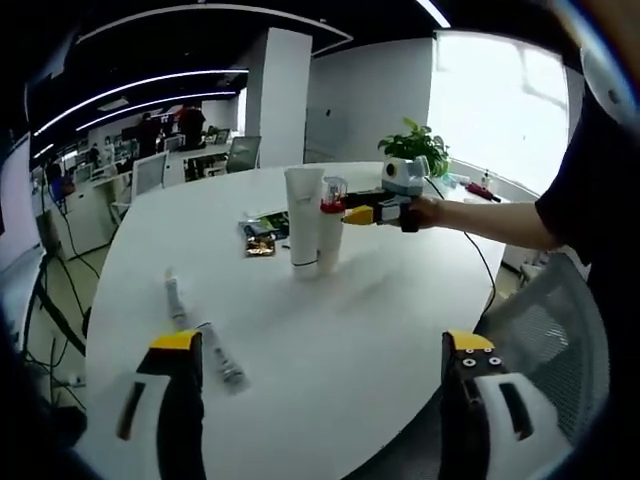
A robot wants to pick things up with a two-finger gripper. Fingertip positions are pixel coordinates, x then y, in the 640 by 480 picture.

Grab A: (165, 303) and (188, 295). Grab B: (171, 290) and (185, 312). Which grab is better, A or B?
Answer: A

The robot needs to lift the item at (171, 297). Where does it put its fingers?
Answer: [[167, 307], [188, 299]]

